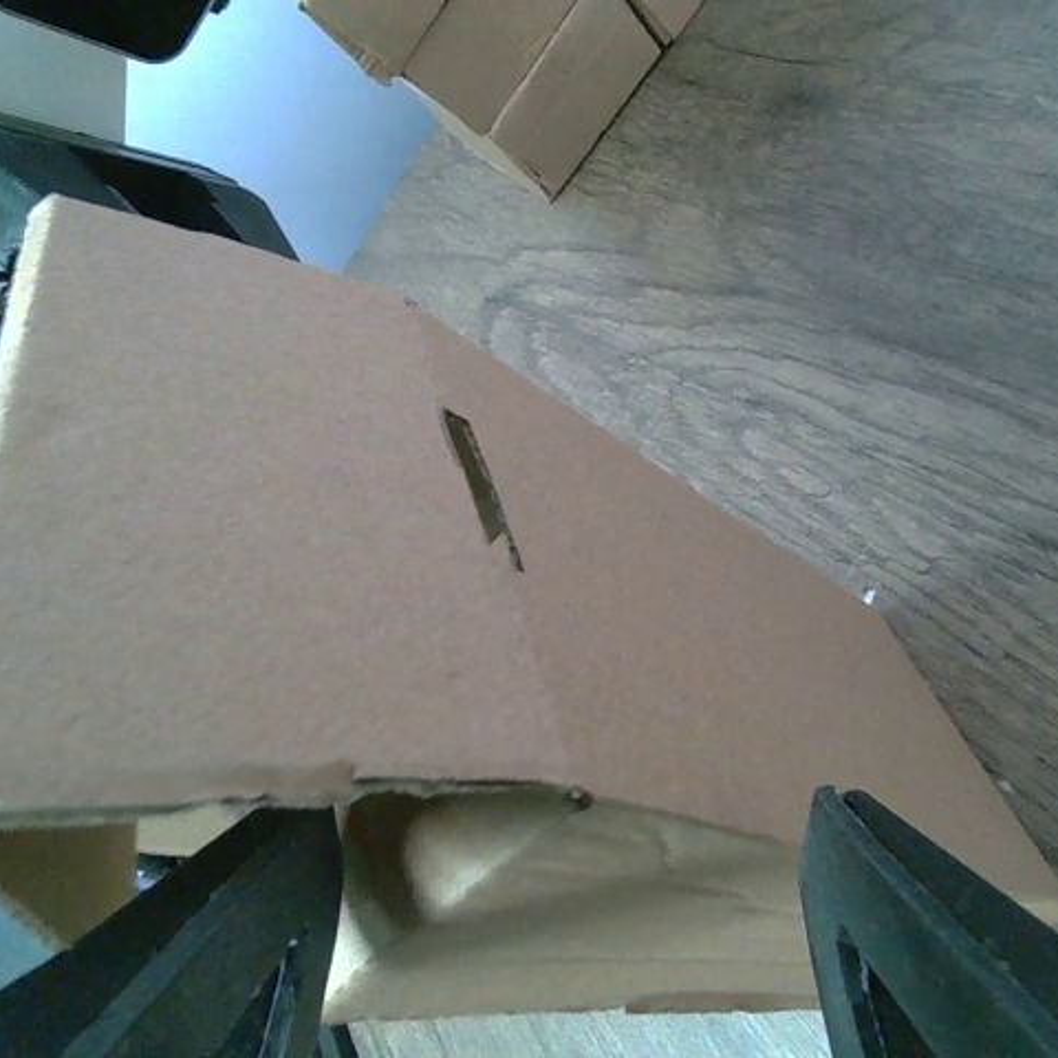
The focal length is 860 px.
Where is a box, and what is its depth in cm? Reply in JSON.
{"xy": [285, 552], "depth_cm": 8.4}
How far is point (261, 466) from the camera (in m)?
0.091
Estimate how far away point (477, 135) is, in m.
0.438
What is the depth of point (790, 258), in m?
0.335
